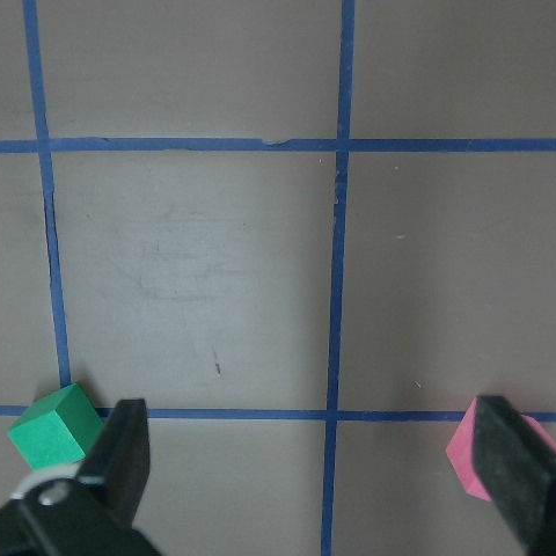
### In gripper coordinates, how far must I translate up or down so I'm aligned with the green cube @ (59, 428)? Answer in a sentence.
Shift 14 cm down.

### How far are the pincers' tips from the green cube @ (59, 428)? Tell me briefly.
approx 34 cm

